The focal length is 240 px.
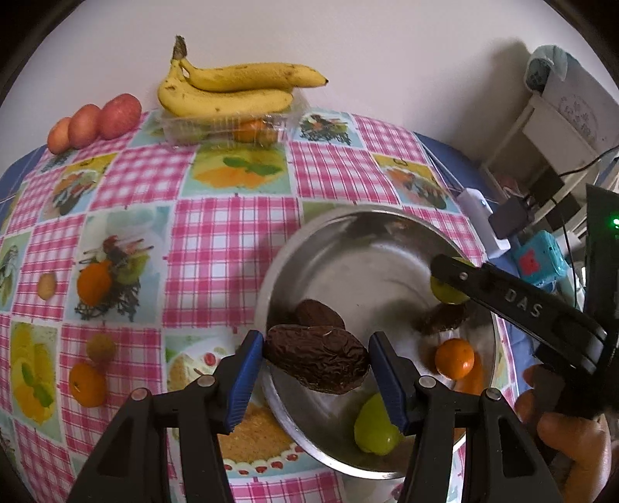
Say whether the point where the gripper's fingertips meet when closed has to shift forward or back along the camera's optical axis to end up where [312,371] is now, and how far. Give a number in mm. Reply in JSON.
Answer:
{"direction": "back", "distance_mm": 25}

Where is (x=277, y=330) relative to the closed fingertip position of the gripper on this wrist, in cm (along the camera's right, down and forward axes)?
(-1.8, -0.5, -1.3)

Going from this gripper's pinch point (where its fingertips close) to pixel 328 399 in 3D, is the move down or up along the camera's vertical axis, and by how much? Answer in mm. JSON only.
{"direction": "down", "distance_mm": 61}

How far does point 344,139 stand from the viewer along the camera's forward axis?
32.0 cm

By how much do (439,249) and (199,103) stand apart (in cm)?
30.8

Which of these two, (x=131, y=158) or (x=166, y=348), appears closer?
(x=166, y=348)

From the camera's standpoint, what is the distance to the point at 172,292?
6.64 inches

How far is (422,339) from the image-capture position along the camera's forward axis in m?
0.201

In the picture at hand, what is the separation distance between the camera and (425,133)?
0.414 metres

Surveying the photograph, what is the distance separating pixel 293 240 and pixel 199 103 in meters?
0.197

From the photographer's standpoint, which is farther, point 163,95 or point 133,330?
point 163,95

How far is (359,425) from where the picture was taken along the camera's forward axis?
0.455 ft

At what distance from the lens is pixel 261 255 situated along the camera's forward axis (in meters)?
0.200

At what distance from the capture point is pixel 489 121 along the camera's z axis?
362 mm

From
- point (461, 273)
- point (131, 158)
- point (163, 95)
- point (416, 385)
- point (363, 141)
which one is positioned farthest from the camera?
point (363, 141)

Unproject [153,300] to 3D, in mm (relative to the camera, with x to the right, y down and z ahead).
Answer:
(-131, 23, 161)

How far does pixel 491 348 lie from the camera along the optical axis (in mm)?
181

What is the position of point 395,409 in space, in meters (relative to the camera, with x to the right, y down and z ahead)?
(0.029, 0.049, 0.071)

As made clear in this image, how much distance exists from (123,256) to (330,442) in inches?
9.08

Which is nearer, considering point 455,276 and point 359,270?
point 455,276

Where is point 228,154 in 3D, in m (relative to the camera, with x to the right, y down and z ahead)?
(-0.103, -0.142, 0.247)

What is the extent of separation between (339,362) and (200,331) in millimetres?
113

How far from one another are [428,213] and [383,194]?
65mm

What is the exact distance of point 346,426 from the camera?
0.499 ft

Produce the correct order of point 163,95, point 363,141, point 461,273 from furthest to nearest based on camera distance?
point 363,141 > point 163,95 > point 461,273

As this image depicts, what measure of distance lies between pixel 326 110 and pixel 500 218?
1.108 ft

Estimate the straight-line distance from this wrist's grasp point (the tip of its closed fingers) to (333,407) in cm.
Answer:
7.5
